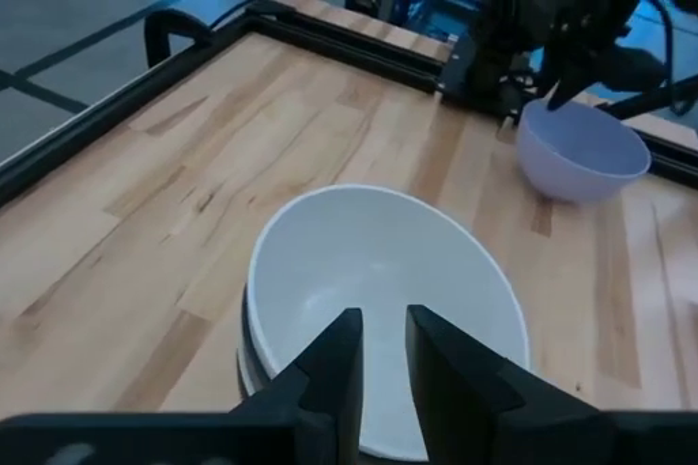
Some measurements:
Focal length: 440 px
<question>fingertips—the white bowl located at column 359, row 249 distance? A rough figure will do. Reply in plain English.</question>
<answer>Straight-line range from the fingertips to the white bowl located at column 359, row 249: 6 inches.</answer>
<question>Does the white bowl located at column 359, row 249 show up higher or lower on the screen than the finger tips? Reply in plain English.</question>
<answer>In the picture, the white bowl located at column 359, row 249 appears higher than the finger tips.</answer>
